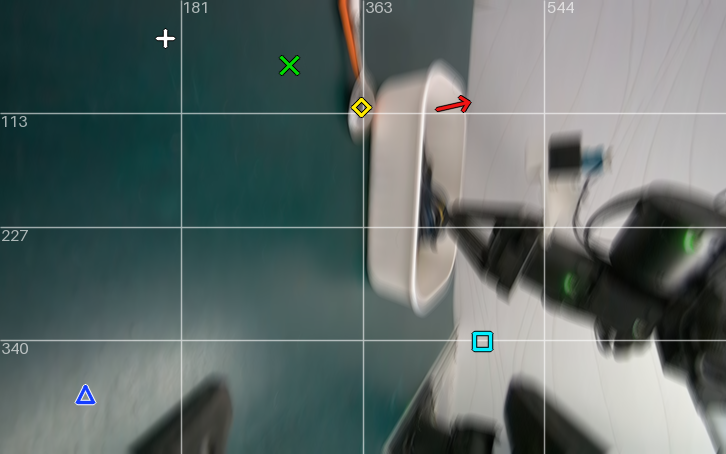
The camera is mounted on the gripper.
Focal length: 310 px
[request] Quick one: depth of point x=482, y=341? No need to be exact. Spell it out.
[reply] seven hundred fifty millimetres
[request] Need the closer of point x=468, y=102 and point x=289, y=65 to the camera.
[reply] point x=289, y=65
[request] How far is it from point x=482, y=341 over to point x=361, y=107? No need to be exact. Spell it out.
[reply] six hundred fifty-eight millimetres
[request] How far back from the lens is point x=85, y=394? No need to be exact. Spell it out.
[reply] one hundred forty-four millimetres
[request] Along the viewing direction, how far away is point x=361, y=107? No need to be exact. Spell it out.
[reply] two hundred ninety-two millimetres
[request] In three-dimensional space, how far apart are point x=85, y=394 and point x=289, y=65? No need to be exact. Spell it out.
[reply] two hundred twelve millimetres
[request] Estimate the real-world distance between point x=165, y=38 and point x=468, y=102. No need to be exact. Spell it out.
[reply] six hundred forty-three millimetres
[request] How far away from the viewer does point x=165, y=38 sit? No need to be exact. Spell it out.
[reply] one hundred fifty-six millimetres
